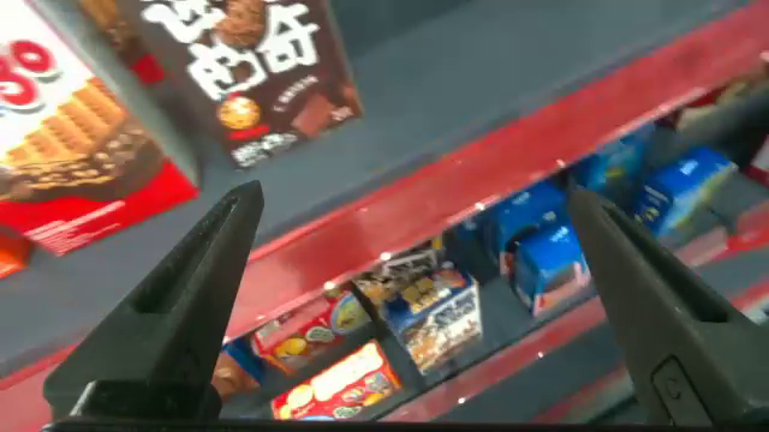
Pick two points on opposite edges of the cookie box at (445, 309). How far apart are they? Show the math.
Physical span ≈ 11.0 cm
Edge pixels: (399, 341), (477, 288)
Span in pixels = sqrt((477 - 399)^2 + (341 - 288)^2) = 94 px
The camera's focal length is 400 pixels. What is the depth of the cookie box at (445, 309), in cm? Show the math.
Distance = focal length * physical span / span in pixels = 400 * 11.0 / 94 = 46.8 cm
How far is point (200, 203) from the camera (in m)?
0.248
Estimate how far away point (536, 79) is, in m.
0.254
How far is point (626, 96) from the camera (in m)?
0.253
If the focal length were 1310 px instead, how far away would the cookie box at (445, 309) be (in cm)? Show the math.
Distance = focal length * physical span / span in pixels = 1310 * 11.0 / 94 = 153.3 cm
